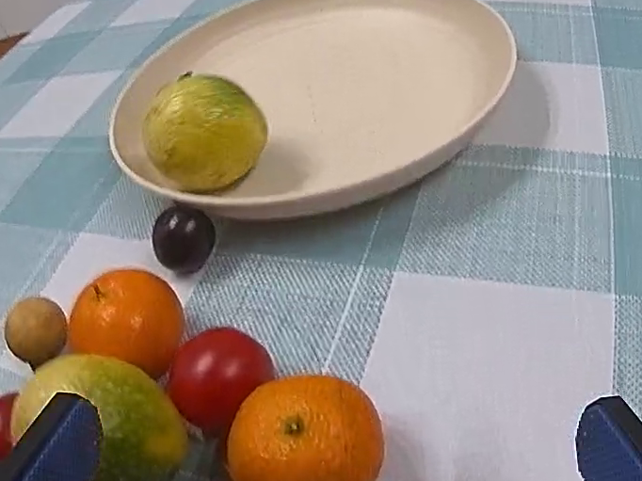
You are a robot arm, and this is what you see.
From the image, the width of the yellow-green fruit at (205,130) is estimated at 5 centimetres.
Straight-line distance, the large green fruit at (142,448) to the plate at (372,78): 22 centimetres.
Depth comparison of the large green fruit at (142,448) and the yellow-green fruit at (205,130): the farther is the yellow-green fruit.
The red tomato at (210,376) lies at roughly 16 centimetres from the camera.
